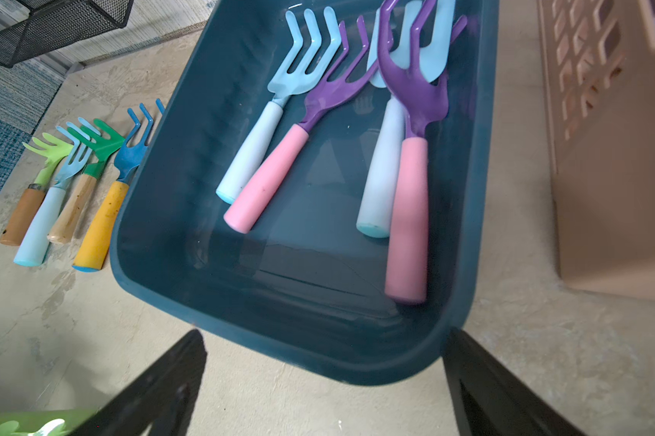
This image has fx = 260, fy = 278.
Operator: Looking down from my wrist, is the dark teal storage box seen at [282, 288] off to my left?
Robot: Yes.
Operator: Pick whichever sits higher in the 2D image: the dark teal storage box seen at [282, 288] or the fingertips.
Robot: The dark teal storage box seen at [282, 288] is higher in the 2D image.
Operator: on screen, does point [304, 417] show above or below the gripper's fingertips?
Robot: Point [304, 417] appears below the gripper's fingertips in the picture.
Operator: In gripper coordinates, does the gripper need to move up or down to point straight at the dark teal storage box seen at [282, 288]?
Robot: Move the gripper down.
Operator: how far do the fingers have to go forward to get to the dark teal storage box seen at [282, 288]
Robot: 9.6 centimetres ahead.
